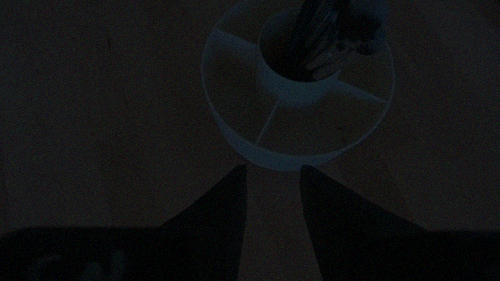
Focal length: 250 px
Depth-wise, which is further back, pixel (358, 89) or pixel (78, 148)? pixel (78, 148)
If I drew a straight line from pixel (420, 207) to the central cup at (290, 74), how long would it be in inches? 8.5
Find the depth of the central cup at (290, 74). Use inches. 7.9
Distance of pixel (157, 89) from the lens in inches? 12.6
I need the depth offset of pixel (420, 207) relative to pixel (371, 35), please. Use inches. 4.9
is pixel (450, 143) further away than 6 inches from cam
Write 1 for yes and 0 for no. 1
